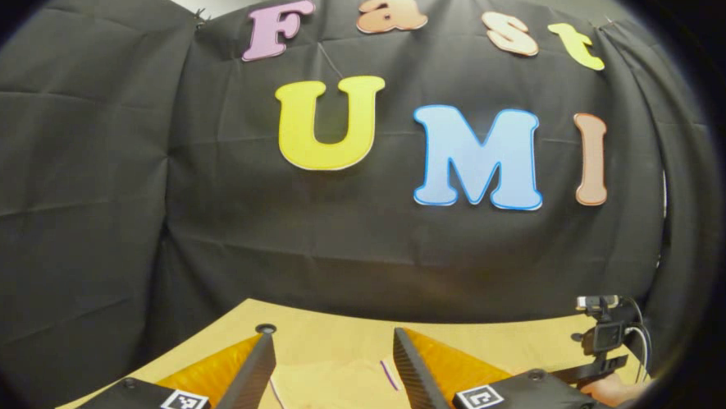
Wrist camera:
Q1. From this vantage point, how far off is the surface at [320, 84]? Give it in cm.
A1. 75.3 cm.

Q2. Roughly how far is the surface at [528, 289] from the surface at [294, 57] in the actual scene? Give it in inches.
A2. 45.0 in.

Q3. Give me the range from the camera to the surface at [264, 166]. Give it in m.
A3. 0.785 m.

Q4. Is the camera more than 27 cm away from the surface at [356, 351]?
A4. Yes.

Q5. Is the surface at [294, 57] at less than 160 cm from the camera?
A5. Yes.

